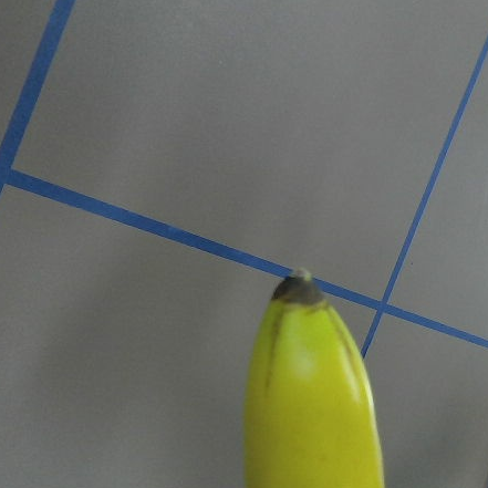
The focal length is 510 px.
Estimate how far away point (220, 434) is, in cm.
46.8
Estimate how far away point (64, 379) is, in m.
0.37
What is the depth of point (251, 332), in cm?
46.4
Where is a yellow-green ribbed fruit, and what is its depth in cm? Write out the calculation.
Position in the image: (311, 438)
Endpoints: (248, 382), (369, 382)
Size in pixels = 369 - 248 = 121 px
Physical size ~ 3.3 cm
Depth = focal length * physical size / size in pixels = 510 * 3.3 / 121 = 13.9 cm
